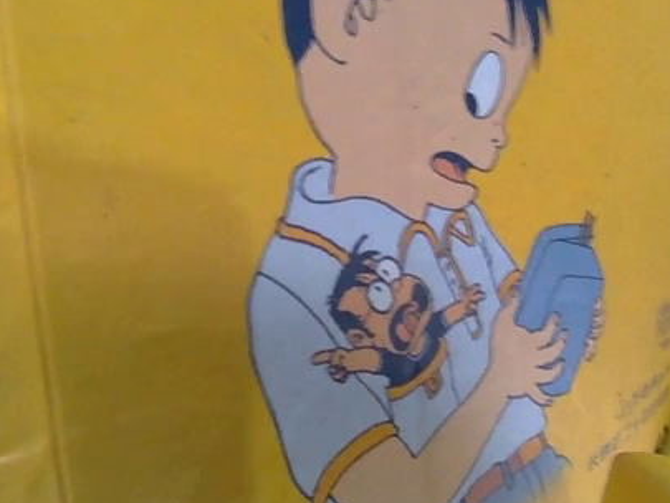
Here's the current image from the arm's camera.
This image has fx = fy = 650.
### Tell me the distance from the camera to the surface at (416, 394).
8.2 cm

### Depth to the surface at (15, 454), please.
5.1 cm

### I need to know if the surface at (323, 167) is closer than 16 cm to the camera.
Yes

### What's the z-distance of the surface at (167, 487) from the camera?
6.0 cm

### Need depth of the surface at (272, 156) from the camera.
6.6 cm

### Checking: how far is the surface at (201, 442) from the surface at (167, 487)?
0.5 cm

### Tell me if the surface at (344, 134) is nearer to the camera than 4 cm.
No

